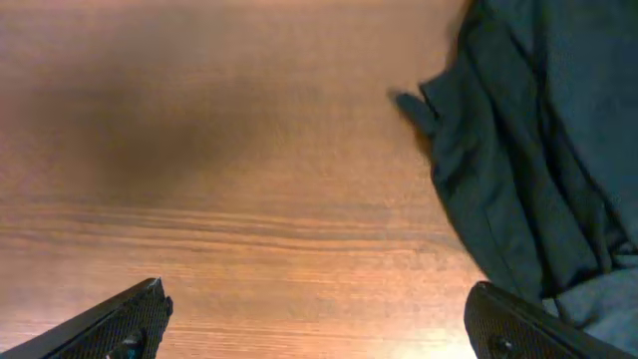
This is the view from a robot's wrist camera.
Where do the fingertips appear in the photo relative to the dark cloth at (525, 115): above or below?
Below.
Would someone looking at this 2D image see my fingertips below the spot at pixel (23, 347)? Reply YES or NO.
NO.
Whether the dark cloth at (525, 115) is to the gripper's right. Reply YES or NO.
YES.
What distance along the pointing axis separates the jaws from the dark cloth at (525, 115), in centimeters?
22.8
